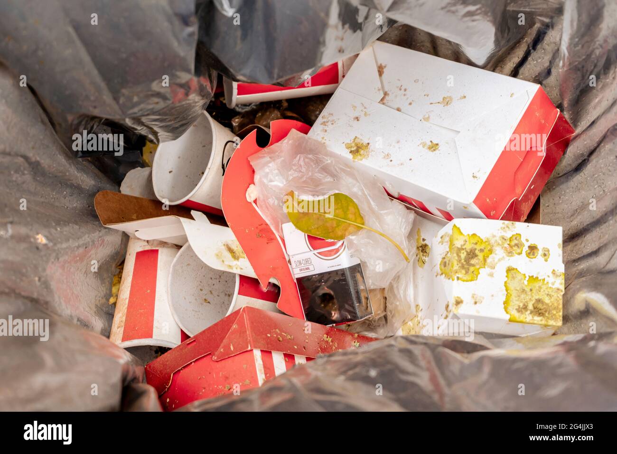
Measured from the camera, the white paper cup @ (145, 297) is 59.0 cm away.
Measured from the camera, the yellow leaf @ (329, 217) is 56.6 cm away.
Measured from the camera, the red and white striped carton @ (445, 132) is 55.9 cm away.
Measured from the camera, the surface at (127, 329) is 57.7 cm away.
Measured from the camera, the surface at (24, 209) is 50.8 cm away.
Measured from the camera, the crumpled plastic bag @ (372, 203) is 58.3 cm away.
